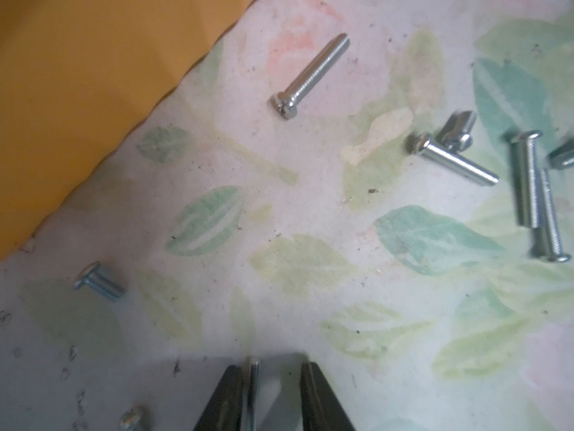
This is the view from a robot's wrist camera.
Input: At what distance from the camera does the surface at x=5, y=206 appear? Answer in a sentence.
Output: The camera sees the surface at x=5, y=206 at a depth of 7.1 cm.
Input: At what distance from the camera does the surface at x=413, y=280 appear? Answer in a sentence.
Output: The camera sees the surface at x=413, y=280 at a depth of 9.4 cm.
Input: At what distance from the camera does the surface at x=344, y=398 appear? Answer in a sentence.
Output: The camera sees the surface at x=344, y=398 at a depth of 9.2 cm.
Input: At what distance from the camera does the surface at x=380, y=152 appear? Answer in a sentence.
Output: The camera sees the surface at x=380, y=152 at a depth of 9.4 cm.
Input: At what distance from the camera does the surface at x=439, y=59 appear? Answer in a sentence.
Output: The camera sees the surface at x=439, y=59 at a depth of 9.5 cm.
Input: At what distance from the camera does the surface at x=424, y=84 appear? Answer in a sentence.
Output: The camera sees the surface at x=424, y=84 at a depth of 9.5 cm.
